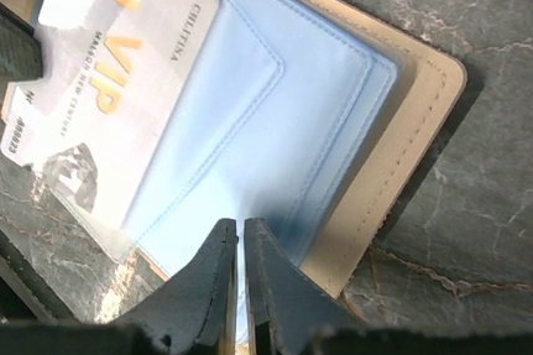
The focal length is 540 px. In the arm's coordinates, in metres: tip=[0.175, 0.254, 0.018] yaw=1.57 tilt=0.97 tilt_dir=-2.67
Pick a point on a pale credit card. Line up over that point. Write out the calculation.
Pale credit card: at (126, 16)
Going straight down, the gripper lands at: (261, 223)
Offset right in the image ≈ -0.043 m
Offset up in the image ≈ 0.064 m
Image right, in the arm's axes = (cos(yaw), sin(yaw)) = (cos(1.57), sin(1.57)) = (0.001, 1.000)
Image up, in the arm's axes = (-sin(yaw), cos(yaw)) = (-1.000, 0.001)
Move = offset right × image right + offset up × image up = -0.043 × (0.001, 1.000) + 0.064 × (-1.000, 0.001) = (-0.064, -0.043) m
New position = tip + move = (0.175, 0.254) + (-0.064, -0.043) = (0.111, 0.211) m
Length of the move = √((-0.064)² + (-0.043)²) = 0.077 m
Lined up to begin with (within 0.02 m)? 0.077 ≥ 0.02, so no
